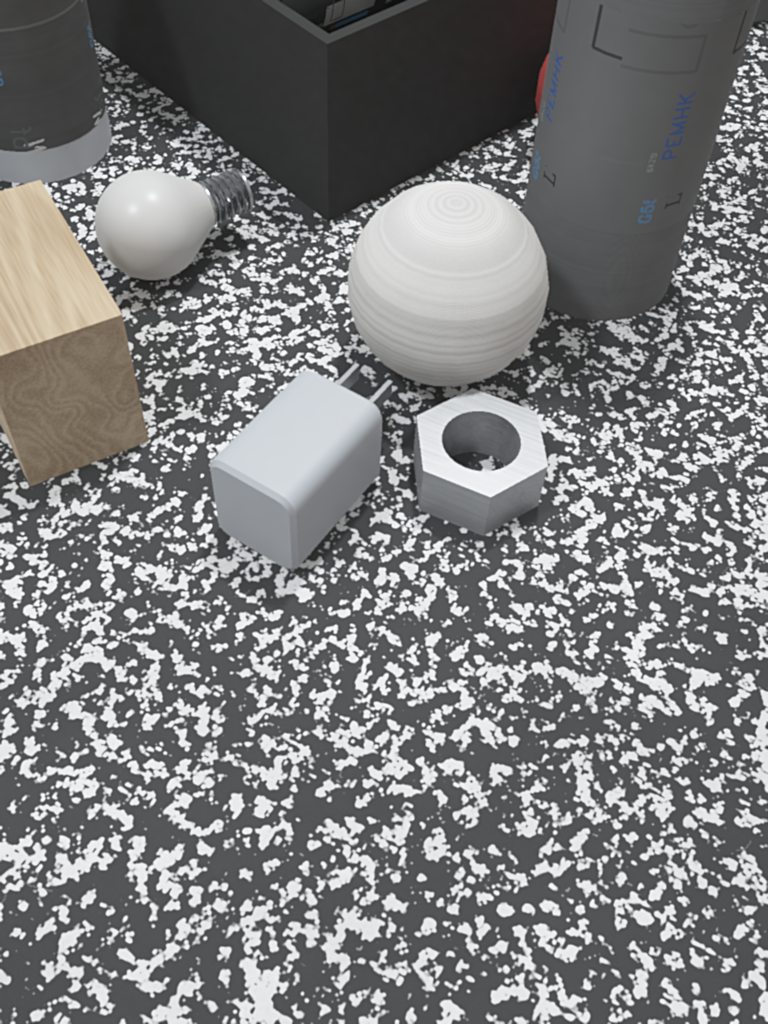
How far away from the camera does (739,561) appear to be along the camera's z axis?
339 mm

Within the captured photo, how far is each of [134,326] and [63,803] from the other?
0.589 feet

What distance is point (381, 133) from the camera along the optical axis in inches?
16.51

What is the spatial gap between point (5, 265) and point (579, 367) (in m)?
0.195

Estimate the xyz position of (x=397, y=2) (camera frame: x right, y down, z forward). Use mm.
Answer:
(6, -236, 502)

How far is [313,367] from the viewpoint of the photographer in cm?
38.3

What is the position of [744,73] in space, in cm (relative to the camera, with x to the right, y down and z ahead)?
(16.9, -20.5, 50.7)

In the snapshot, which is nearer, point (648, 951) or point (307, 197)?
point (648, 951)

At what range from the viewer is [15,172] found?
0.435m

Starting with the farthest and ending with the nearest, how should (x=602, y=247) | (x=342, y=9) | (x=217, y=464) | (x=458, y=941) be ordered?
(x=342, y=9) > (x=602, y=247) > (x=217, y=464) > (x=458, y=941)

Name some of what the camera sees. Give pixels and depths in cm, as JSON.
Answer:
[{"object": "bulb", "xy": [164, 218], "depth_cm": 37.9}, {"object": "nut", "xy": [488, 436], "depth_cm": 35.4}]

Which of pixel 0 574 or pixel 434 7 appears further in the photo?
pixel 434 7

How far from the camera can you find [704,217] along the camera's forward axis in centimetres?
44.1

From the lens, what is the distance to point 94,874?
274mm

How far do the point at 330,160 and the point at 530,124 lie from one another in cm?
11.4

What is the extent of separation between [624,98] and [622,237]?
0.052 meters

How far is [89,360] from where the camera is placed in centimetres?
32.1

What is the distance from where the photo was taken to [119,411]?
0.343 meters
